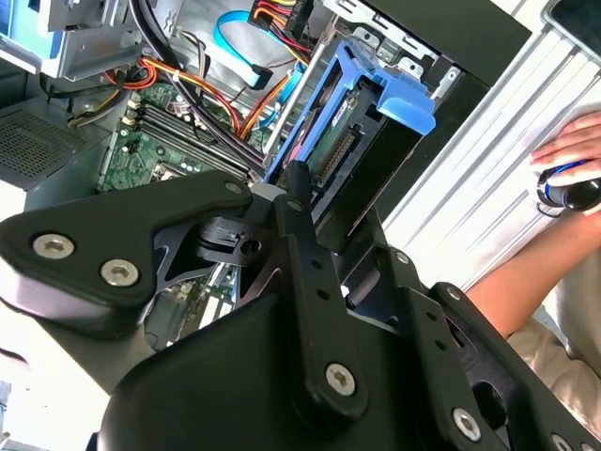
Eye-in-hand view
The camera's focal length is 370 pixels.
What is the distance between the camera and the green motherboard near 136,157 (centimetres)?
43.3
